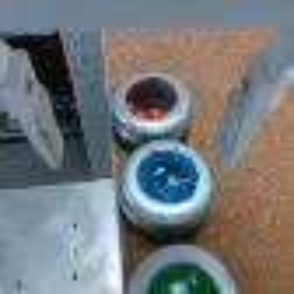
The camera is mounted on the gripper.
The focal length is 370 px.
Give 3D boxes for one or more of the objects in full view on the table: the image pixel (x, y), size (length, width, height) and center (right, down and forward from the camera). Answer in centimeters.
- silver jar with blue top: [166, 190], [6.5, 6.2, 4.4], [1.4, 3.3, 26.8] cm
- silver jar with red top: [148, 106], [6.1, 6.0, 4.2], [0.6, -2.7, 31.0] cm

